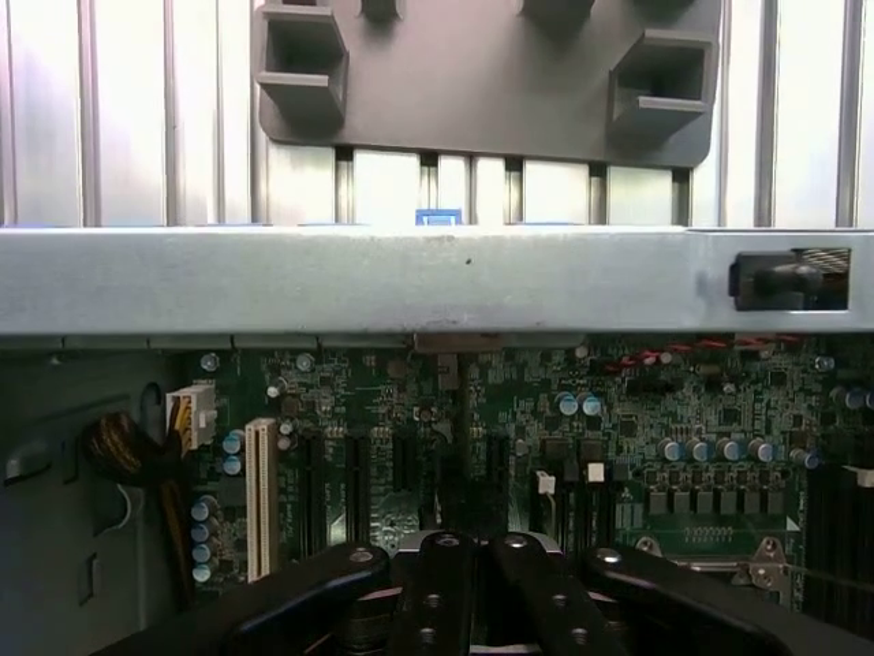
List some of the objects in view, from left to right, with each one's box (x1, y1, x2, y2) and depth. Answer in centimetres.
black cable bundle: [79, 413, 194, 608], 16.8 cm
green computer motherboard: [187, 336, 869, 608], 22.9 cm

